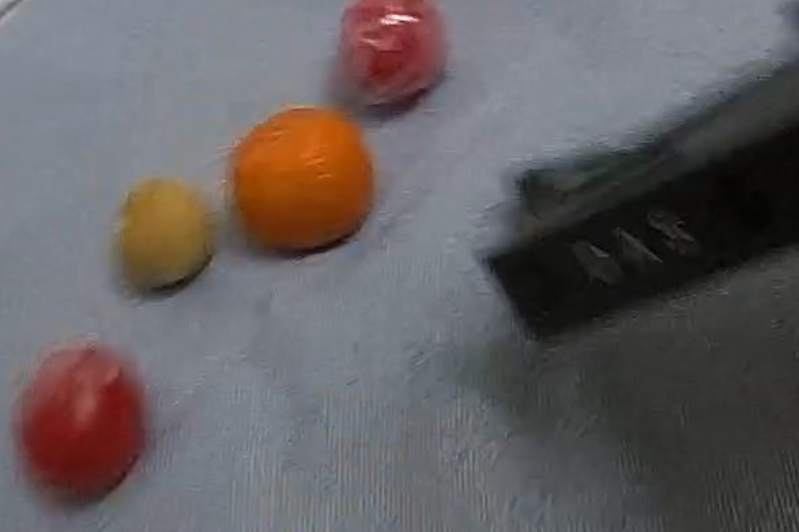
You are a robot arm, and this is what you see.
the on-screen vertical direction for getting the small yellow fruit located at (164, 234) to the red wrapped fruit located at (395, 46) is up
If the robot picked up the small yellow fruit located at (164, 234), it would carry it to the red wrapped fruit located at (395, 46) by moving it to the right in the frame.
